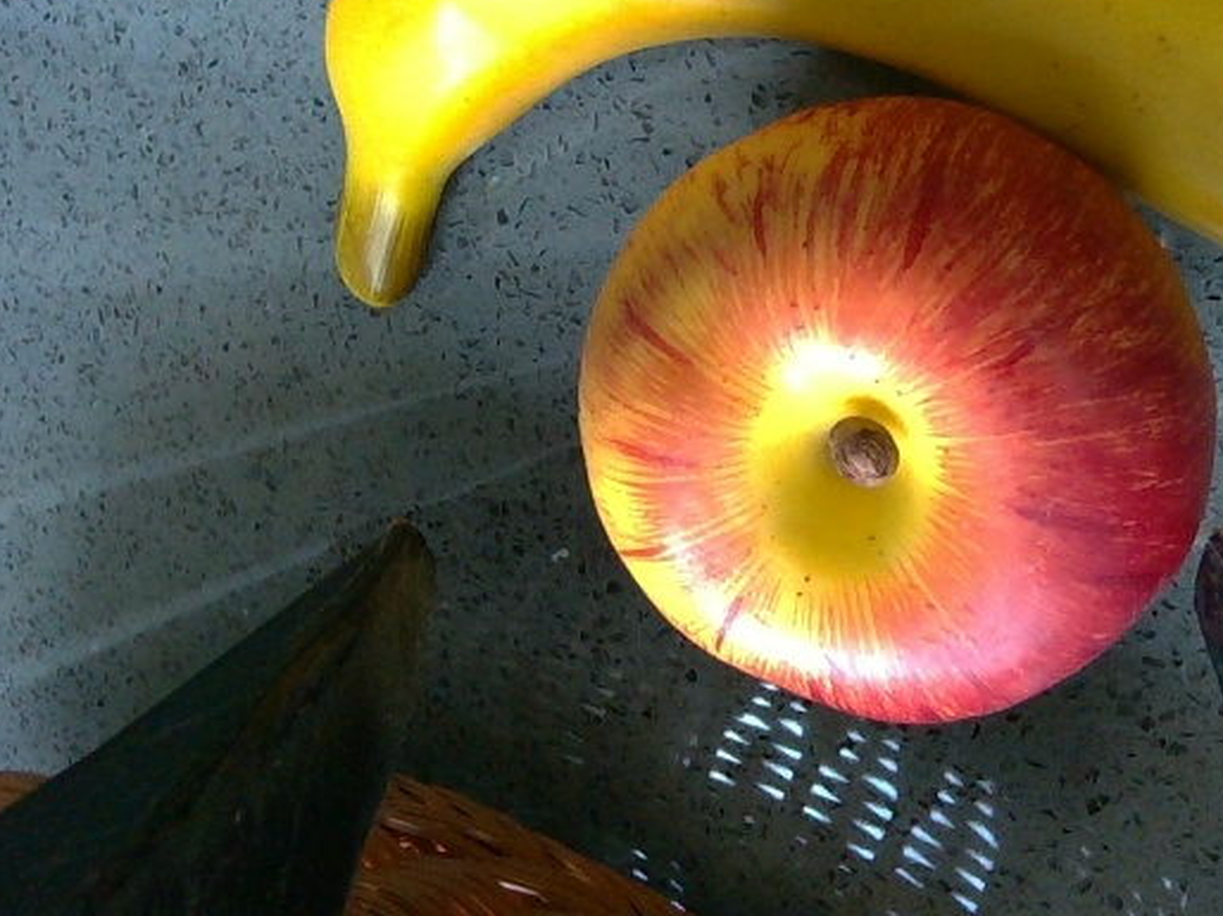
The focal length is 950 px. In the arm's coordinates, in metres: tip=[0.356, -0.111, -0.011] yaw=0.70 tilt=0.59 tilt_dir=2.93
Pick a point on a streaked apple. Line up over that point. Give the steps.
Streaked apple: at (895, 412)
Spot straight below the gripper: (808, 556)
Offset right in the image ≈ 0.009 m
Offset up in the image ≈ 0.017 m
Image right, in the arm's axes = (cos(yaw), sin(yaw)) = (cos(0.70), sin(0.70)) = (0.765, 0.644)
Image up, in the arm's axes = (-sin(yaw), cos(yaw)) = (-0.644, 0.765)
Move = offset right × image right + offset up × image up = 0.009 × (0.765, 0.644) + 0.017 × (-0.644, 0.765) = (-0.004, 0.019) m
Target = tip + move = (0.356, -0.111) + (-0.004, 0.019) = (0.352, -0.092) m
Length of the move = √((-0.004)² + 0.019²) = 0.019 m
Already lined up (within 0.02 m)? 0.019 < 0.02, so yes
